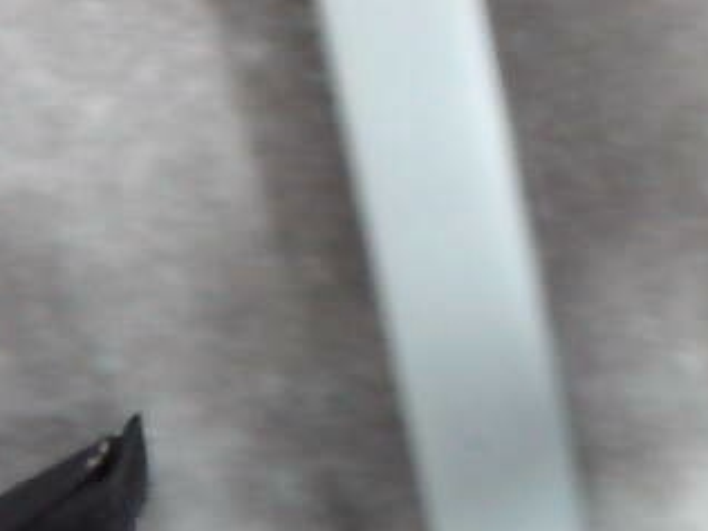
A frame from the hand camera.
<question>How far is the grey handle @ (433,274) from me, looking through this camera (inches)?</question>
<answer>4.9 inches.</answer>
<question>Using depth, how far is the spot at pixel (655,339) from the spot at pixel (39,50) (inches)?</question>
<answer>3.6 inches.</answer>
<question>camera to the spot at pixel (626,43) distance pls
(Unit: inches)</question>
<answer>5.4 inches.</answer>
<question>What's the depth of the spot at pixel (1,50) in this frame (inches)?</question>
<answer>5.6 inches.</answer>
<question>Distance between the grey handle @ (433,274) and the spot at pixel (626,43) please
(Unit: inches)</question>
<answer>1.7 inches.</answer>
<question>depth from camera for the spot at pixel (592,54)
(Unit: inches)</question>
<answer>5.4 inches.</answer>
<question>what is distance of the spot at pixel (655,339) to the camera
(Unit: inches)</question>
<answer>5.3 inches.</answer>
